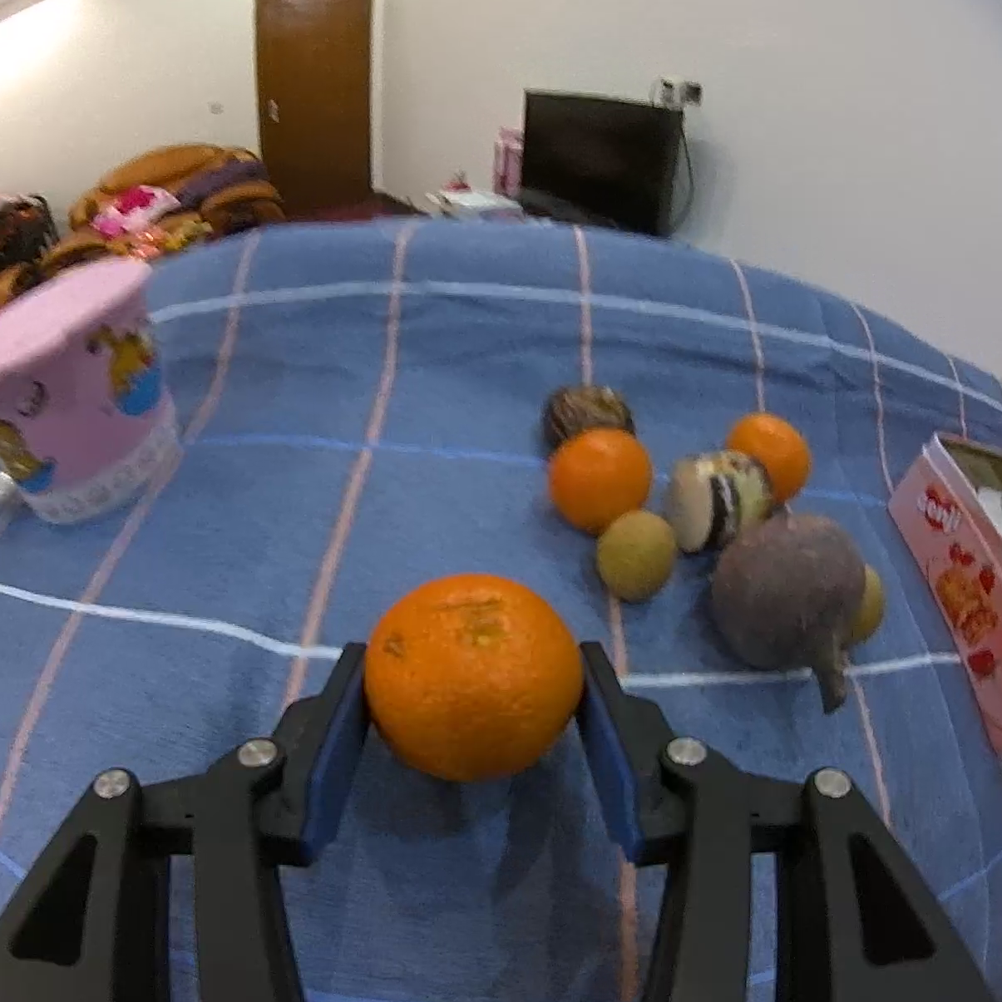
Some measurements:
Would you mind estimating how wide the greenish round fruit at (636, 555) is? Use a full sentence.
The greenish round fruit at (636, 555) has a width of 0.027m.
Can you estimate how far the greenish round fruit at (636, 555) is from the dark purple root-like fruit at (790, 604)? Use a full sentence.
In the real scene, the dark purple root-like fruit at (790, 604) and the greenish round fruit at (636, 555) are separated by 0.049m, point to point.
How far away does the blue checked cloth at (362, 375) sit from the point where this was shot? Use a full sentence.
The camera sees the blue checked cloth at (362, 375) at a depth of 0.224m.
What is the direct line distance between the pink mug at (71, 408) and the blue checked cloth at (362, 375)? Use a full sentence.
The segment joining the pink mug at (71, 408) and the blue checked cloth at (362, 375) has a length of 0.130m.
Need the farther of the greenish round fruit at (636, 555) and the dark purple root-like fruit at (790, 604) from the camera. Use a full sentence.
Comparing the dark purple root-like fruit at (790, 604) and the greenish round fruit at (636, 555), the more distant object is the greenish round fruit.
